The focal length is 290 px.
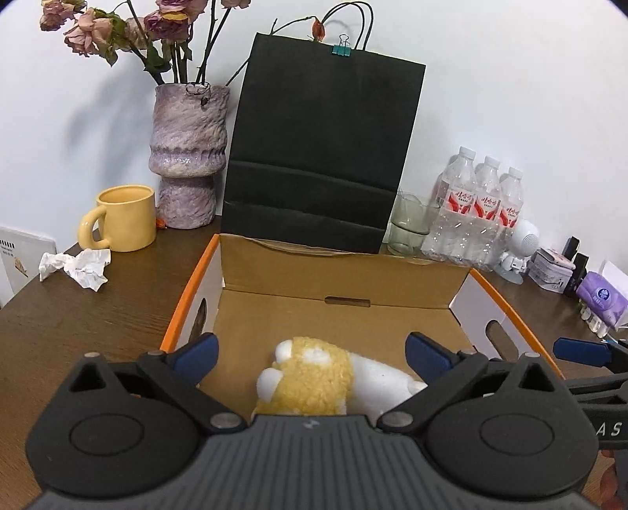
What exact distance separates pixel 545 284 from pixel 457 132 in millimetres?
413

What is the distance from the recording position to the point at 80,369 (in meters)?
0.067

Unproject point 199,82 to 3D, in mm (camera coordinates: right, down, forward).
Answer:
(-167, -265, 349)

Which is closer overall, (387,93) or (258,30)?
(387,93)

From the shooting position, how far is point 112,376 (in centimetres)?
6.8

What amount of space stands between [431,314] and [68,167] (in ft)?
2.718

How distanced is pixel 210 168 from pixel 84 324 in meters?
0.294

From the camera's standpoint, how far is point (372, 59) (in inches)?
13.30

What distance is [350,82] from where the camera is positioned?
35.5 centimetres

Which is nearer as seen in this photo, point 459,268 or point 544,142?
point 459,268

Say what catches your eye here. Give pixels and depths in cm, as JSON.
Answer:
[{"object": "orange-rimmed cardboard box", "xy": [342, 267], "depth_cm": 33.9}, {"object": "yellow mug", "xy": [126, 220], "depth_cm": 34.7}, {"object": "yellow-and-white plush toy", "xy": [310, 381], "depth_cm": 17.0}, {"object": "black paper bag", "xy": [318, 149], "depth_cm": 39.7}]

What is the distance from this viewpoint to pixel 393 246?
0.533 m

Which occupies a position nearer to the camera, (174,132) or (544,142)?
(174,132)

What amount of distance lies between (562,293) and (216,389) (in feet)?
2.552

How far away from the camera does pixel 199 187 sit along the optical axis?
0.445 meters

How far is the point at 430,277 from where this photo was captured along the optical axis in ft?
1.173

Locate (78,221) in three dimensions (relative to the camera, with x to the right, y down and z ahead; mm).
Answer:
(-599, -105, 569)

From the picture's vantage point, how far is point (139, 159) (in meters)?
0.507
